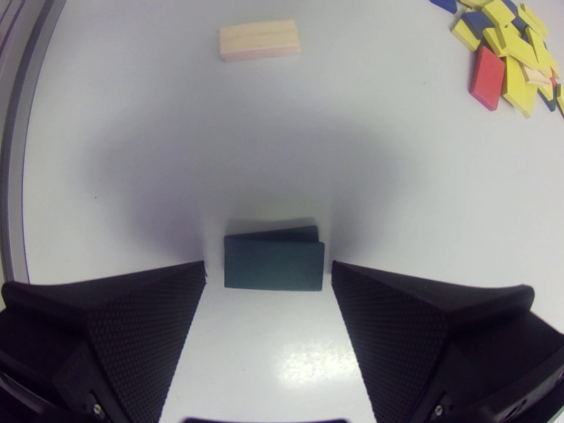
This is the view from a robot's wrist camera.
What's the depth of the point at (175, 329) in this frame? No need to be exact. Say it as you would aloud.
Four inches.
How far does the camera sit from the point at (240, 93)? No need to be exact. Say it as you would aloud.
Five inches.
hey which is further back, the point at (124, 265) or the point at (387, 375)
The point at (124, 265).
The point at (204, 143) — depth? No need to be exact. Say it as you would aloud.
Five inches.
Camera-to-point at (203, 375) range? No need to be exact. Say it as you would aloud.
Five inches.
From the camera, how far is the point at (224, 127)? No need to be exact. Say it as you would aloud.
Five inches.
